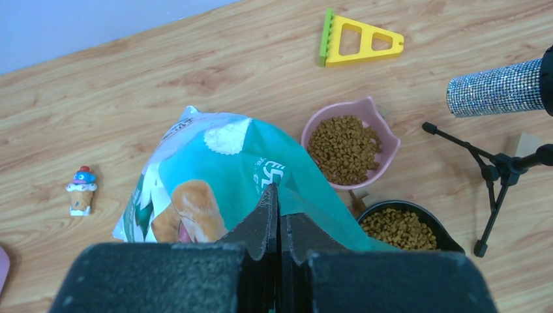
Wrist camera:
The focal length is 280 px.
the small figurine near (81, 189) distance to camera ... 43.9cm
more distant: the spot at pixel (382, 96) or the pink bowl near (370, 108) ... The spot at pixel (382, 96)
the spot at pixel (211, 16) depth from viewpoint ... 53.9cm
the spot at pixel (98, 158) depth value ... 48.6cm
the spot at pixel (532, 25) distance from lens ... 46.5cm
the pink bowl near (370, 108)–the spot at pixel (211, 16) distance ... 35.9cm
depth at the spot at pixel (47, 257) ... 45.0cm
